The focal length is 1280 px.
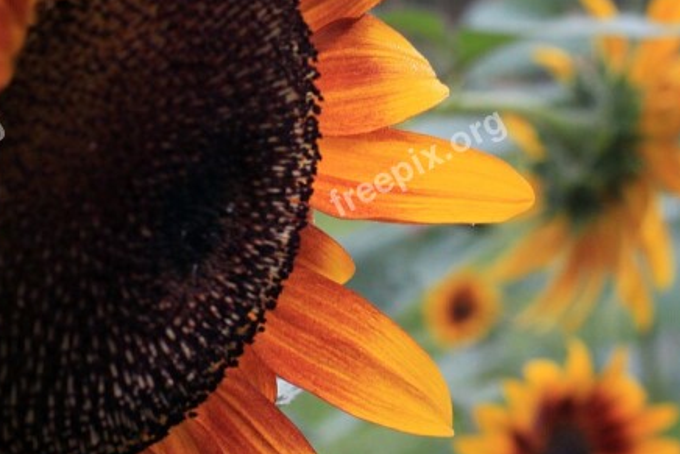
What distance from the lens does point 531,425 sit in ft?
2.13

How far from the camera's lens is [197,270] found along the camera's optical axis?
0.82ft

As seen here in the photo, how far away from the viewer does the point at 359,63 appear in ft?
0.84

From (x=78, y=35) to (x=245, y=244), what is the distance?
60 millimetres

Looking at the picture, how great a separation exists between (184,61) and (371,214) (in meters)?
0.05

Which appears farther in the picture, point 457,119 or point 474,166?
point 457,119

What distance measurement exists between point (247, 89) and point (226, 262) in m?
0.04

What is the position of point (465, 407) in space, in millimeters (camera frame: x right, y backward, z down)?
(64, -646, 92)

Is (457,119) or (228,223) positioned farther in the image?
(457,119)

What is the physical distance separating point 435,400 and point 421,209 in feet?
0.12

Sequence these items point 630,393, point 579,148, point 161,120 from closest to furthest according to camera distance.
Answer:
point 161,120 < point 579,148 < point 630,393

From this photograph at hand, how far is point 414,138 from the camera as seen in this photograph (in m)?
0.26

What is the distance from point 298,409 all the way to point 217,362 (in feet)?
0.60

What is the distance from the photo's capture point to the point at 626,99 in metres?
0.57

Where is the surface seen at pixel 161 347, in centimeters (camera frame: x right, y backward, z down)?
(-3, -24, 2)

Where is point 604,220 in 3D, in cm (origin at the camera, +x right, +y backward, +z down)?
(12, -58, 0)

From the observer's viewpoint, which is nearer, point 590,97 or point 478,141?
point 478,141

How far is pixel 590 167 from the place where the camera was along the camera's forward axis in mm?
566

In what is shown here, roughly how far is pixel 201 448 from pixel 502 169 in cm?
8

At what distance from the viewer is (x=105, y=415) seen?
0.77 feet

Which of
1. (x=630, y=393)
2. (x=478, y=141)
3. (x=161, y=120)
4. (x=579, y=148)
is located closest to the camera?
(x=161, y=120)

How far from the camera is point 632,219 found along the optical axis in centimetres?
57

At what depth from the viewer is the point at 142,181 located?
0.75 feet
